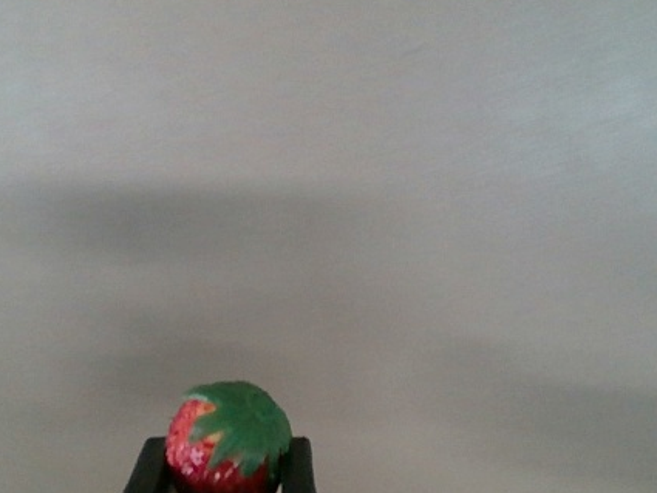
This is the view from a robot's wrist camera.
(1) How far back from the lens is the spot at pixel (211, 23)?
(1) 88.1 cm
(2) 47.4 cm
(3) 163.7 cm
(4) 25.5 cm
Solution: 4
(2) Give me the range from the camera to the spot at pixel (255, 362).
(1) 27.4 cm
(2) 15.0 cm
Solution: 1
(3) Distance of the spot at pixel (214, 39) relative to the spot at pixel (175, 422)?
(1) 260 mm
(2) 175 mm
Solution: 2
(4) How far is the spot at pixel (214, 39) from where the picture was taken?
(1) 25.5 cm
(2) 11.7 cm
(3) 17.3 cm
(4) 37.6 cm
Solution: 1
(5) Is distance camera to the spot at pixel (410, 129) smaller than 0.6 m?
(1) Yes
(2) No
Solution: 1
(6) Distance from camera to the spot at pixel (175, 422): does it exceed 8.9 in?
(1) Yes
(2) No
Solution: 2
